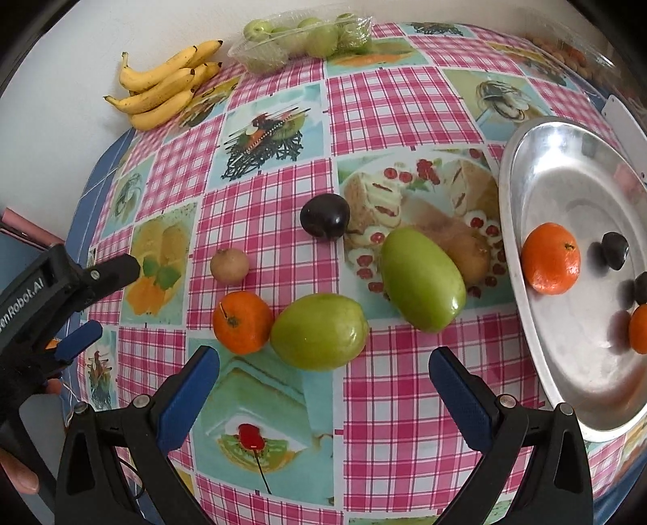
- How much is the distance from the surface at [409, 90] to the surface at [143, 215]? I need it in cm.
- ~31.7 cm.
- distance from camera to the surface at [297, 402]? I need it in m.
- ~0.136 m.
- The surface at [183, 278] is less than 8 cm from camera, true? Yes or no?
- No.
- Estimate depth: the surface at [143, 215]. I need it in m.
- ~0.234 m.
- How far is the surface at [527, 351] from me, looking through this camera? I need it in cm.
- ~10.4 cm.
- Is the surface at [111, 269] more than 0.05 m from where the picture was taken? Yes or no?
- Yes.
